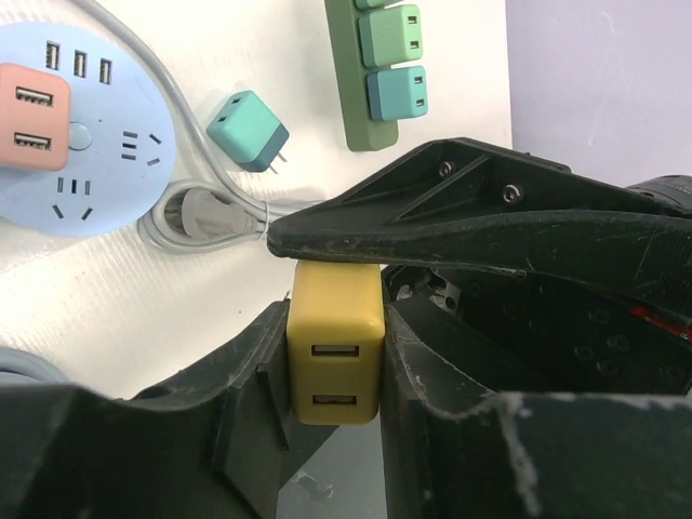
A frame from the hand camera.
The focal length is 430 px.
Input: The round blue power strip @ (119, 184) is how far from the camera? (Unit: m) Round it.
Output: About 0.24m.
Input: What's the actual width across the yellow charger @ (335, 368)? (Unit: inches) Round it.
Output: About 1in.
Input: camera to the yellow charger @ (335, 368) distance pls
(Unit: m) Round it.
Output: About 0.11m.
